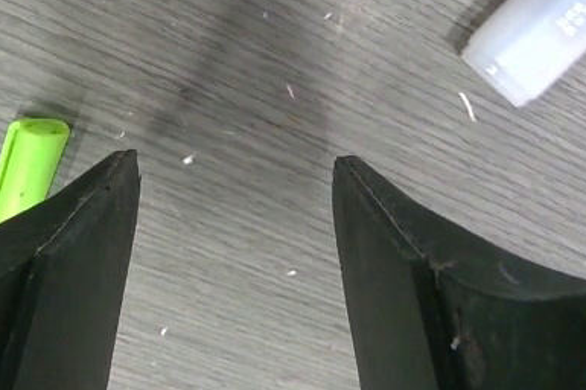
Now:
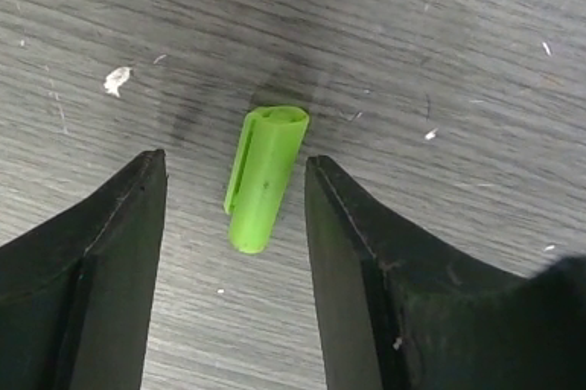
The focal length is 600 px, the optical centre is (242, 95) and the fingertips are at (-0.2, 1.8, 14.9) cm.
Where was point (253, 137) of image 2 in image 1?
[14, 146]
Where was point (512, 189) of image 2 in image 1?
[259, 216]
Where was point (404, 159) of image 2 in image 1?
[163, 180]
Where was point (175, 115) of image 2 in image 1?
out of view
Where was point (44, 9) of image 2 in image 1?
out of view
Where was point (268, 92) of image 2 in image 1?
[36, 104]
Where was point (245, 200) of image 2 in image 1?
[3, 208]
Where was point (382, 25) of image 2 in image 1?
[147, 53]
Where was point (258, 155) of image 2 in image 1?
[17, 164]
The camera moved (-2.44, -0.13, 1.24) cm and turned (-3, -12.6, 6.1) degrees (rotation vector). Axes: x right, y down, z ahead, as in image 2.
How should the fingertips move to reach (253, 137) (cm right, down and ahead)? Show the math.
Match in image 1: (14, 146)
Lens distortion: small
Without the rotation = (14, 146) rotated by (3, 12.6, -6.1) degrees = (160, 128)
Disparity in x = 160 - 253 = -93 px
Pixels from centre = 160 - 242 = -82 px
Depth = (focal length · move right - pixels from centre · move ahead) / disparity = (600 · (-2.44) - (-82) · 1.24) / (-93) = (-1464 - (-101.68)) / (-93) = -1362.32 / (-93) = 14.6 cm
Right of the camera = (x - centre x) · depth / focal length = (253 - 242) · 14.6 / 600 = 0.3 cm
Down from the camera = (y - centre y) · depth / focal length = (137 - 95) · 14.6 / 600 = 1.0 cm
Offset = (right, down, depth) - fingertips = (0.3, 1.0, 14.6) - (-0.2, 1.8, 14.9) = (0.5, -0.8, -0.3) cm
Would the fingertips close on that exact spot? yes
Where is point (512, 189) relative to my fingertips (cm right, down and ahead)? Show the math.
Match in image 1: (259, 216)
Lens distortion: small
Without the rotation = (259, 216) rotated by (3, 12.6, -6.1) degrees = (405, 177)
Disparity in x = 405 - 512 = -107 px
Pixels from centre = 405 - 242 = 163 px
Depth = (focal length · move right - pixels from centre · move ahead) / disparity = (600 · (-2.44) - 163 · 1.24) / (-107) = (-1464 - 202.12) / (-107) = -1666.12 / (-107) = 15.6 cm
Right of the camera = (x - centre x) · depth / focal length = (512 - 242) · 15.6 / 600 = 7.0 cm
Down from the camera = (y - centre y) · depth / focal length = (189 - 95) · 15.6 / 600 = 2.4 cm
Offset = (right, down, depth) - fingertips = (7.0, 2.4, 15.6) - (-0.2, 1.8, 14.9) = (7.2, 0.6, 0.7) cm
Would the fingertips close on that exact spot? no
